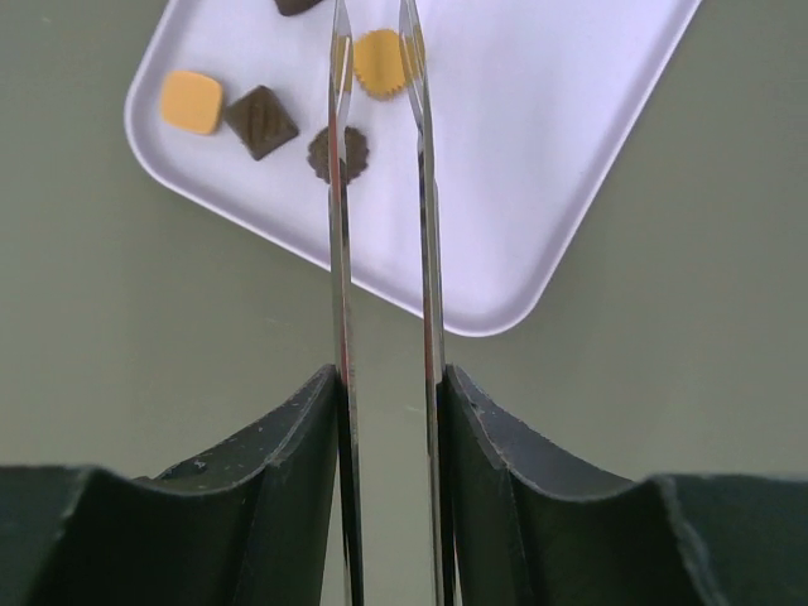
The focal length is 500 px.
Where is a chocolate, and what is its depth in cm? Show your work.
Position in the image: (256, 116)
Opposite edges: (240, 136), (282, 107)
Apparent size = √((282 - 240)² + (136 - 107)²) = 51 px
True size ≈ 2.4 cm
Distance from the camera = focal length · true size / apparent size = 500 · 2.4 / 51 = 23.5 cm
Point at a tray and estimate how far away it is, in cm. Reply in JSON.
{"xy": [543, 82], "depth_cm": 24.9}
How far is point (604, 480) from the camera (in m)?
0.069
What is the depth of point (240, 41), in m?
0.240
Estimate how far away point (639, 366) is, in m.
0.271
